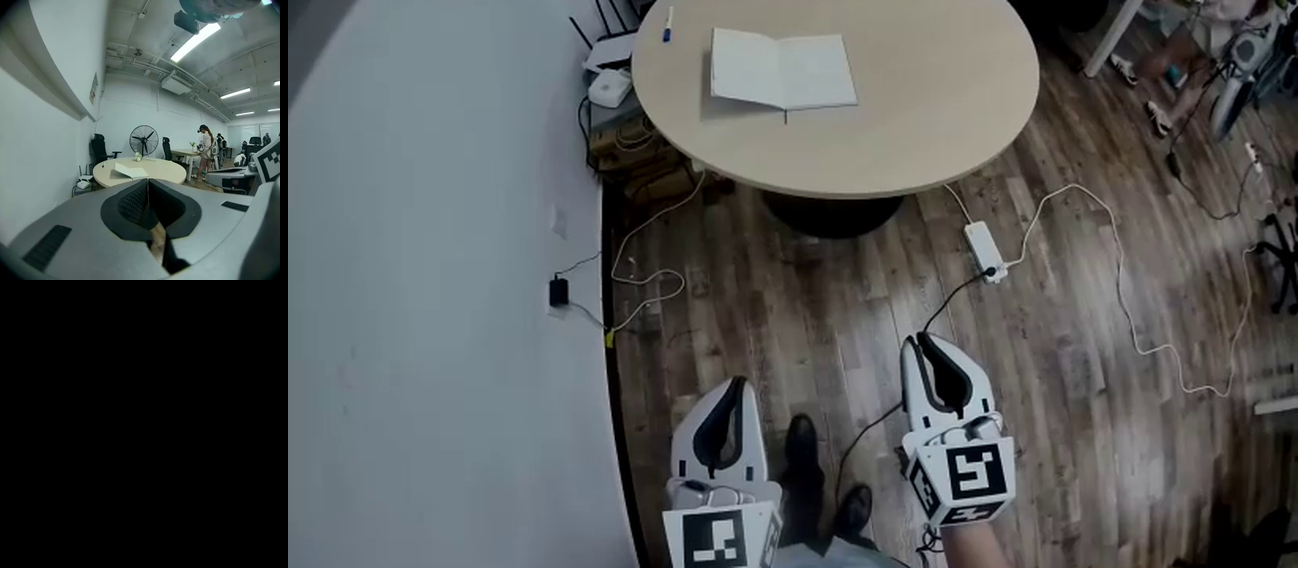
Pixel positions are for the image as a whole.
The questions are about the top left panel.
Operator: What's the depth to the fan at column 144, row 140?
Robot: About 83.9 in
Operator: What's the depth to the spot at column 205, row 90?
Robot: About 110.5 in
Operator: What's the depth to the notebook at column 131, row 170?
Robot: About 30.4 in
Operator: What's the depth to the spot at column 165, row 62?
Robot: About 76.4 in
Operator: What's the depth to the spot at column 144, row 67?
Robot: About 76.5 in
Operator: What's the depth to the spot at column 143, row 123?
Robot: About 98.7 in
